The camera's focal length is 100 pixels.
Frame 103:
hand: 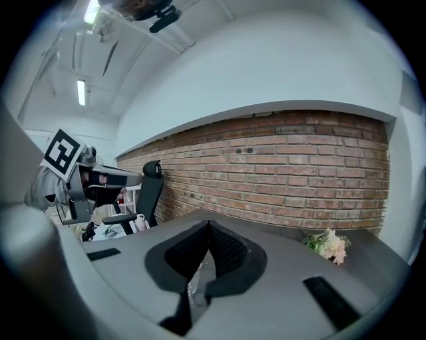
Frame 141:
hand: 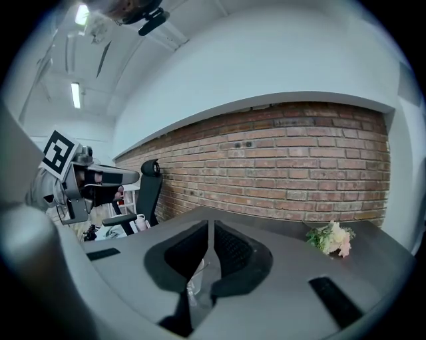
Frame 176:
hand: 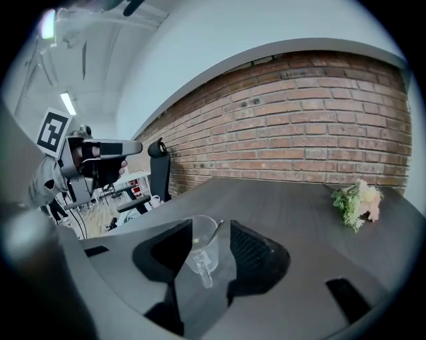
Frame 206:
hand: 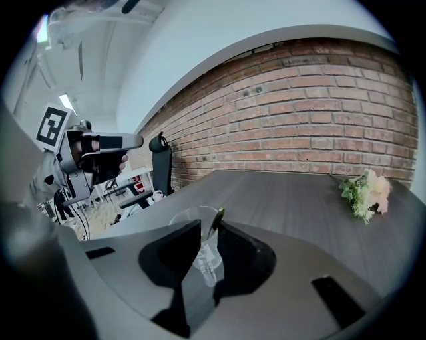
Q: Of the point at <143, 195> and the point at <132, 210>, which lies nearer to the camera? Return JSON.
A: {"result": "point at <143, 195>"}
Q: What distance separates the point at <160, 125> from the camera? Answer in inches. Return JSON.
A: {"result_in": 40.6}
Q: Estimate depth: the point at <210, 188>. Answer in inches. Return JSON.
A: {"result_in": 18.1}
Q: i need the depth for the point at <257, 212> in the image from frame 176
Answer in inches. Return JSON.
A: {"result_in": 11.7}
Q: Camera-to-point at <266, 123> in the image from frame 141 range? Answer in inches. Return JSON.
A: {"result_in": 20.5}
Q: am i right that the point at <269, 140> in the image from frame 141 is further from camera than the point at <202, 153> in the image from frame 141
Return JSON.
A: {"result": false}
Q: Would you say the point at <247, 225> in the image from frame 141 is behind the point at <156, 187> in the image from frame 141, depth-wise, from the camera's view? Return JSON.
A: {"result": false}
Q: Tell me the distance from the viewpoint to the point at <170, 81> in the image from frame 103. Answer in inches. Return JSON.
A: {"result_in": 36.1}
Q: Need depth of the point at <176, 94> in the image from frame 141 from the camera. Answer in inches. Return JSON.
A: {"result_in": 28.9}
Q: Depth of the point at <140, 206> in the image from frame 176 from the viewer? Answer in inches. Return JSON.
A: {"result_in": 22.5}
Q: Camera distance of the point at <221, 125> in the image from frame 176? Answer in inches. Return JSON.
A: {"result_in": 23.9}
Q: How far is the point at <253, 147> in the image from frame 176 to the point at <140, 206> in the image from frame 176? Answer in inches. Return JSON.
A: {"result_in": 31.6}
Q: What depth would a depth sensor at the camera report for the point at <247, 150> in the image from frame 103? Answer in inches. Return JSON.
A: {"result_in": 23.8}
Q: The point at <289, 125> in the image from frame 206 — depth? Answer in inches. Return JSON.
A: {"result_in": 15.1}
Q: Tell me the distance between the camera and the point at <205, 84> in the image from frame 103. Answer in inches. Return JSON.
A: {"result_in": 24.7}
